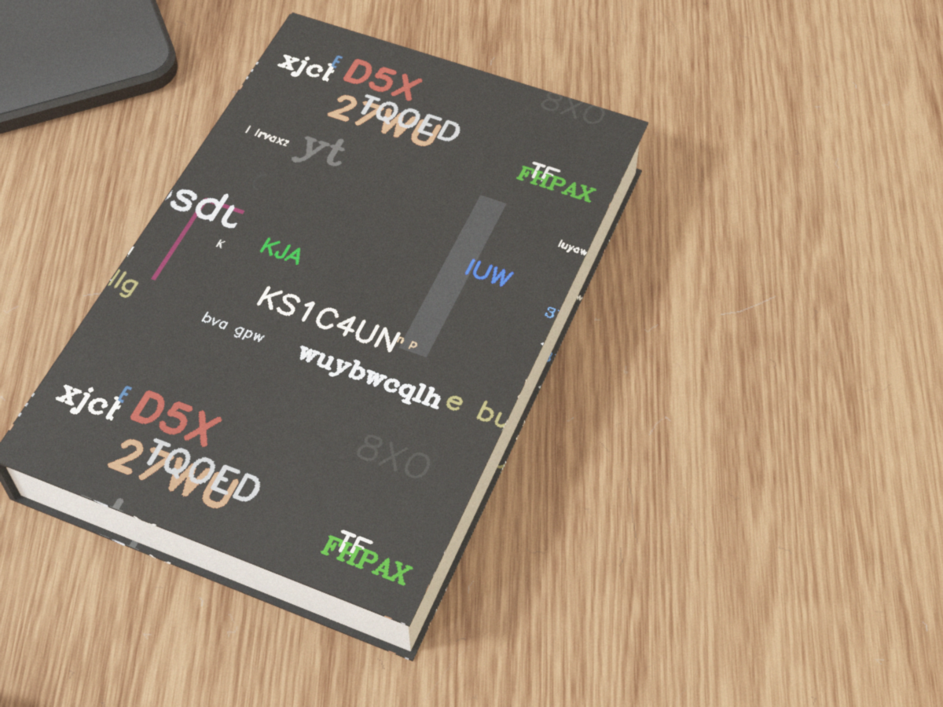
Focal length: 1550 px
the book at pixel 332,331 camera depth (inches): 17
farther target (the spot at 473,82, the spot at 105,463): spot at 473,82
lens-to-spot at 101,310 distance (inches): 17
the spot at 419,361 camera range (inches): 16
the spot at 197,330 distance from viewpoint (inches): 17
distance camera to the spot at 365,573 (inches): 15
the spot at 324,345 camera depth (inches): 17
